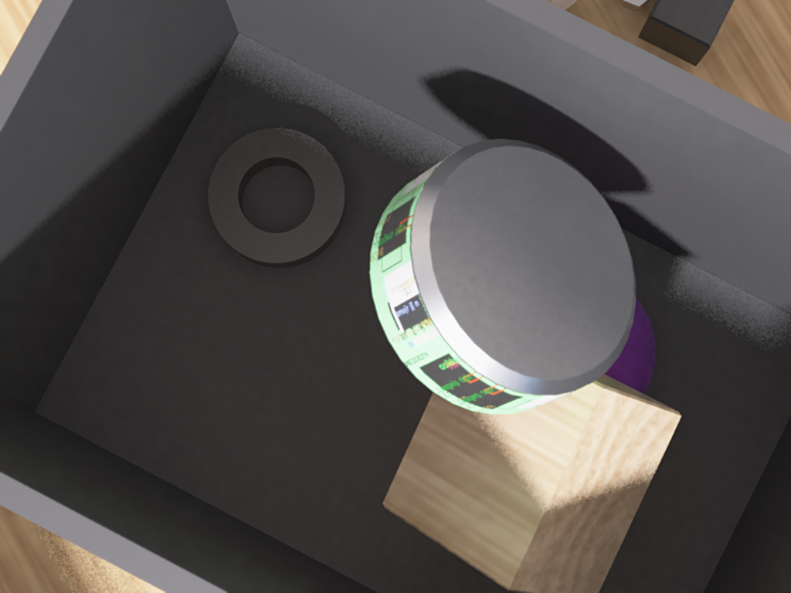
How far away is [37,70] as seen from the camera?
45.1 centimetres

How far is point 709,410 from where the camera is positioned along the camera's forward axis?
65.4cm

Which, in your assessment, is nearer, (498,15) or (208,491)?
(498,15)

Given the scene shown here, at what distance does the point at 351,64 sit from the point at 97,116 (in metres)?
0.13

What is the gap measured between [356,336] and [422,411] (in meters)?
0.04

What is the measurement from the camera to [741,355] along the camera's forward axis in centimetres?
65.6

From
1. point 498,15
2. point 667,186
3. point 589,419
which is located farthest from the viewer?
point 667,186

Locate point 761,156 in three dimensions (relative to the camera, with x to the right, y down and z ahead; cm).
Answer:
(10.9, -4.2, 46.1)

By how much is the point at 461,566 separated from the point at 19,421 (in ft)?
0.63

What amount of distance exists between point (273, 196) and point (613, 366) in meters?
0.17

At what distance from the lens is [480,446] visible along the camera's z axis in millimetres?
537

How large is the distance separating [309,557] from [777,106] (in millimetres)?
278

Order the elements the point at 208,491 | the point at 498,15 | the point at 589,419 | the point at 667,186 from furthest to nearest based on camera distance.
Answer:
the point at 208,491 → the point at 667,186 → the point at 589,419 → the point at 498,15

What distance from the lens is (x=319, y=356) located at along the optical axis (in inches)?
25.86

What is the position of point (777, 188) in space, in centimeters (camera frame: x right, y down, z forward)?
(12.0, -3.4, 48.5)

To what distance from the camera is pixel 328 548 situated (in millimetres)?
649

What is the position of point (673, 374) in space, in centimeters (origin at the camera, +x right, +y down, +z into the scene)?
(11.7, 3.3, 65.6)

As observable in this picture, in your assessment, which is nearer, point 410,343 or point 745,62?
point 410,343

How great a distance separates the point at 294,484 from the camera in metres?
0.65

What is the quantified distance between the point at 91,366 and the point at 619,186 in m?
0.23

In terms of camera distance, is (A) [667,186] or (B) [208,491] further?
(B) [208,491]

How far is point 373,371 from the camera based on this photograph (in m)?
0.66

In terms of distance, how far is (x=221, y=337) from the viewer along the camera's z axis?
658 millimetres
